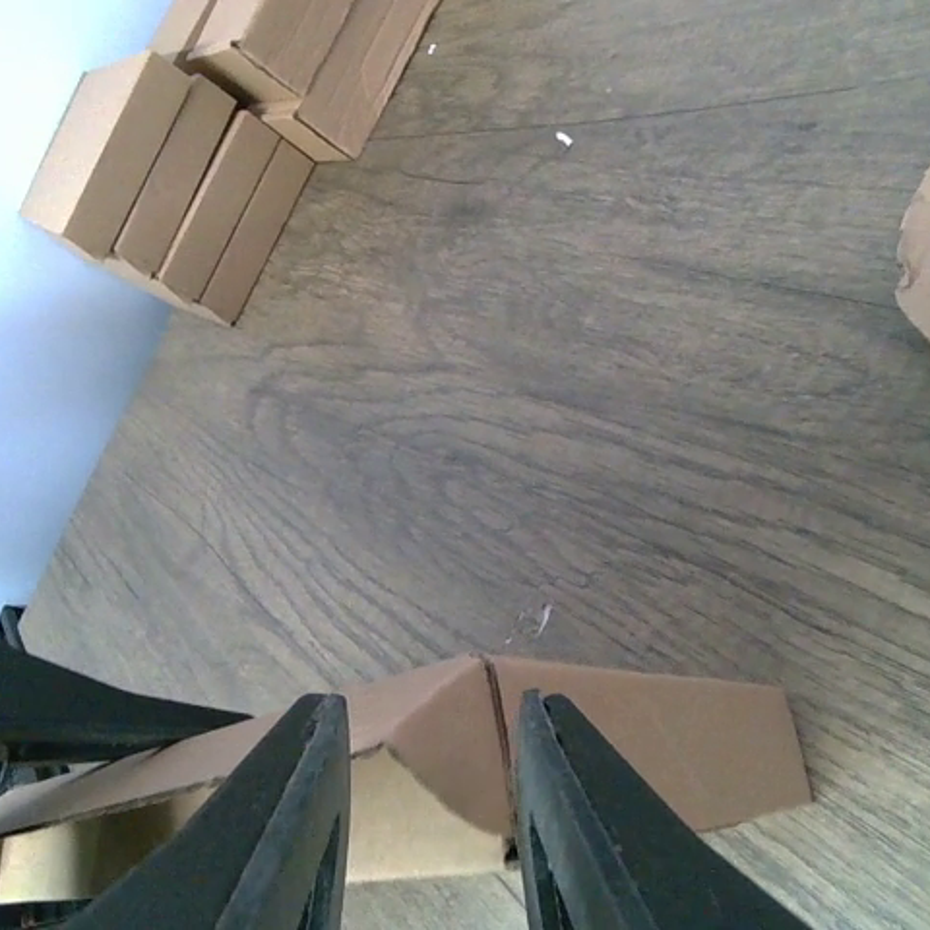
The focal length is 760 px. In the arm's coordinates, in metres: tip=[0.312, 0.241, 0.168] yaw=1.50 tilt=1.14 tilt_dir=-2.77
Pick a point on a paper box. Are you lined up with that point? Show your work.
Paper box: pixel (715, 744)
Spot straight below the gripper: (840, 823)
Offset right in the picture ~ -0.007 m
Offset up in the picture ~ 0.013 m
Picture right, in the arm's axes = (cos(yaw), sin(yaw)) = (cos(1.50), sin(1.50)) = (0.071, 0.997)
Picture up, in the arm's axes = (-sin(yaw), cos(yaw)) = (-0.997, 0.071)
Move = offset right * picture right + offset up * picture up = -0.007 * (0.071, 0.997) + 0.013 * (-0.997, 0.071) = (-0.013, -0.006) m
Goal = tip + move = (0.312, 0.241) + (-0.013, -0.006) = (0.299, 0.235) m
Distance to move = sqrt((-0.013)**2 + (-0.006)**2) = 0.014 m
Lined up (within 0.02 m)? 0.014 < 0.02, so yes
